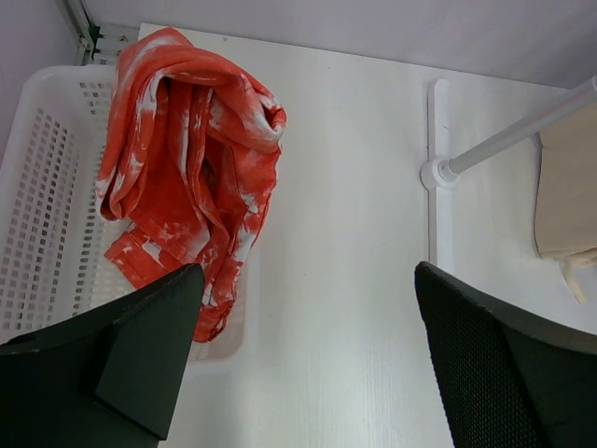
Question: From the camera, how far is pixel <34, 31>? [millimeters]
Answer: Close to 470 millimetres.

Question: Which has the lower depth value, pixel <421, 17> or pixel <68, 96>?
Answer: Looks like pixel <68, 96>.

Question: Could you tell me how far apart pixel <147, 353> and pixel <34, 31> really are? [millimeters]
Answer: ~558 millimetres

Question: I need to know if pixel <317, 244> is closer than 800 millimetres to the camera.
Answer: yes

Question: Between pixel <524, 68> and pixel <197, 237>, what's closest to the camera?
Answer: Closer: pixel <197, 237>

